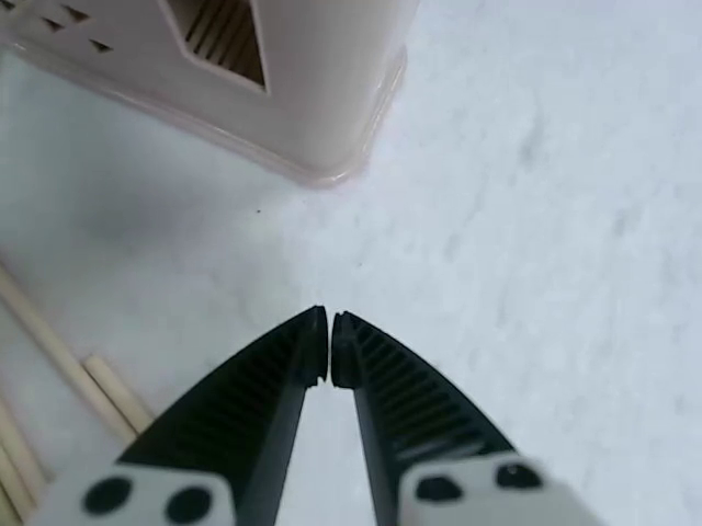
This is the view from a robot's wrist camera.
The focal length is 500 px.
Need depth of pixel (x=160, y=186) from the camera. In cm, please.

That's 18.4 cm.

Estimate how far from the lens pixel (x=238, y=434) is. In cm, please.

Looks like 8.8 cm.

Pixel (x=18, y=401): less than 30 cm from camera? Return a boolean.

true

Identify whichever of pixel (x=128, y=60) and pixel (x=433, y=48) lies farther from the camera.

My answer is pixel (x=433, y=48).

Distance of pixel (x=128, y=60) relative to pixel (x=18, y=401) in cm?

Close to 11.9 cm.

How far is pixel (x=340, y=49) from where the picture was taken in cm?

Somewhere near 10.7 cm.

